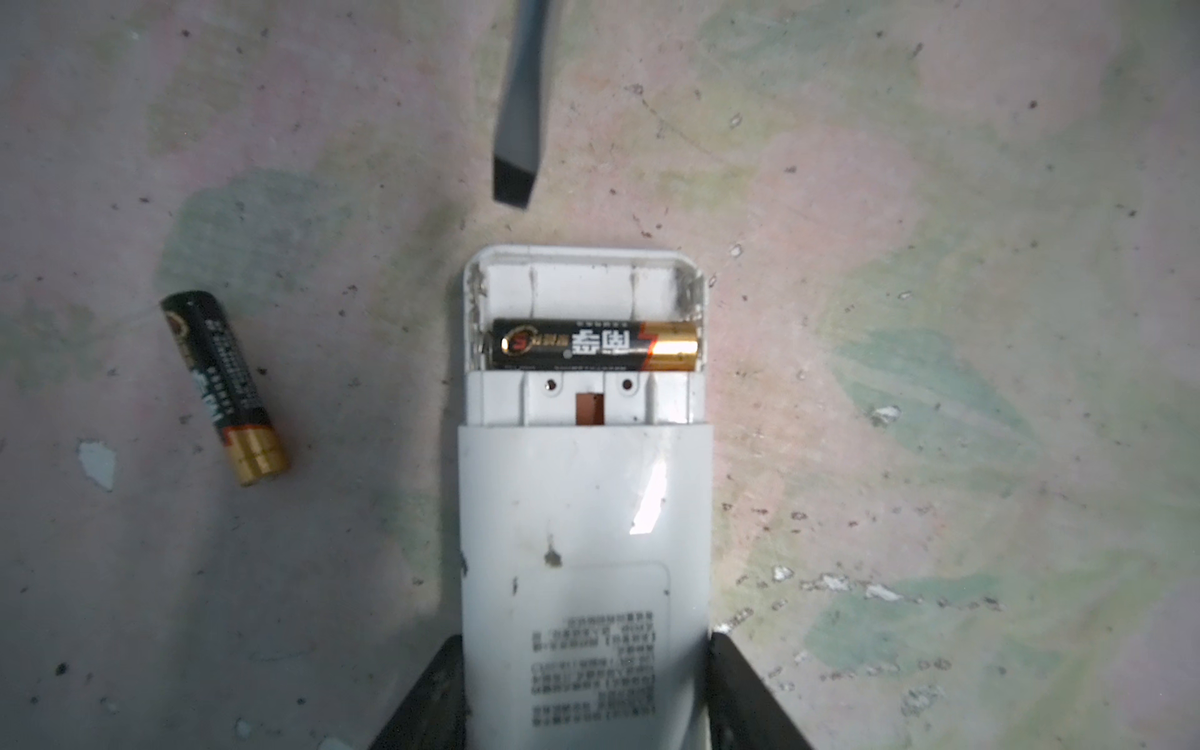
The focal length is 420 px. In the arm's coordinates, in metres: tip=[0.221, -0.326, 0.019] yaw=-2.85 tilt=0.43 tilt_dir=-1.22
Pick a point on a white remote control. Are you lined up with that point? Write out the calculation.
White remote control: pixel (585, 519)
Spot straight below the gripper: (579, 653)
Error right in the image ≈ 0.001 m
Error up in the image ≈ 0.031 m
Image right, in the arm's axes = (cos(yaw), sin(yaw)) = (cos(-2.85), sin(-2.85)) = (-0.958, -0.287)
Image up, in the arm's axes = (-sin(yaw), cos(yaw)) = (0.287, -0.958)
Move = error right × image right + error up × image up = 0.001 × (-0.958, -0.287) + 0.031 × (0.287, -0.958) = (0.008, -0.030) m
Target = tip + move = (0.221, -0.326) + (0.008, -0.030) = (0.229, -0.356) m
Length of the move = √(0.008² + (-0.030)²) = 0.031 m
Lined up (within 0.02 m)? 0.031 ≥ 0.02, so no
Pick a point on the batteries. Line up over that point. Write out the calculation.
Batteries: pixel (594, 344)
Spot straight below the gripper: (579, 653)
Error right in the image ≈ 0.003 m
Error up in the image ≈ 0.064 m
Image right, in the arm's axes = (cos(yaw), sin(yaw)) = (cos(-2.85), sin(-2.85)) = (-0.958, -0.287)
Image up, in the arm's axes = (-sin(yaw), cos(yaw)) = (0.287, -0.958)
Move = error right × image right + error up × image up = 0.003 × (-0.958, -0.287) + 0.064 × (0.287, -0.958) = (0.015, -0.062) m
Target = tip + move = (0.221, -0.326) + (0.015, -0.062) = (0.236, -0.388) m
Length of the move = √(0.015² + (-0.062)²) = 0.064 m
Lined up already (within 0.02 m)? 0.064 ≥ 0.02, so no
